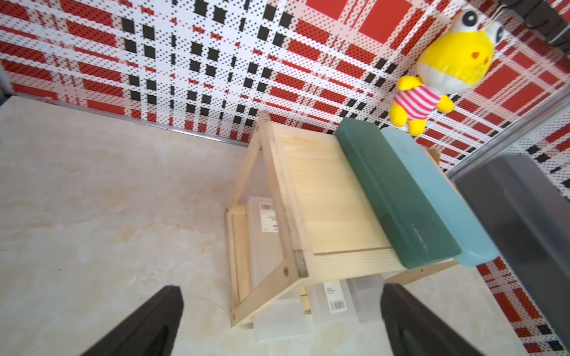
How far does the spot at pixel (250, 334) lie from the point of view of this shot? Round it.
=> The depth of the spot at pixel (250, 334) is 13 in.
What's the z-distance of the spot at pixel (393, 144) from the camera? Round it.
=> Looking through the camera, the spot at pixel (393, 144) is about 14 in away.
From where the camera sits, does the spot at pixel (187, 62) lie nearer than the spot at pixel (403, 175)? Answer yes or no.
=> no
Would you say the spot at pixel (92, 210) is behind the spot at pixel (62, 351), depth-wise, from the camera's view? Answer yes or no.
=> yes
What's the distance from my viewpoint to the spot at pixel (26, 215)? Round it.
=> The distance from the camera to the spot at pixel (26, 215) is 12 in.
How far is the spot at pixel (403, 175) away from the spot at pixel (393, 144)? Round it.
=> In the real scene, the spot at pixel (403, 175) and the spot at pixel (393, 144) are separated by 3 in, point to point.
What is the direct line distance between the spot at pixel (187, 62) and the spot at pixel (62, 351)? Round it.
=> The estimated distance from the spot at pixel (62, 351) to the spot at pixel (187, 62) is 17 in.
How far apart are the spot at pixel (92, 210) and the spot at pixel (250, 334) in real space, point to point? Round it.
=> The spot at pixel (250, 334) lies at a distance from the spot at pixel (92, 210) of about 12 in.
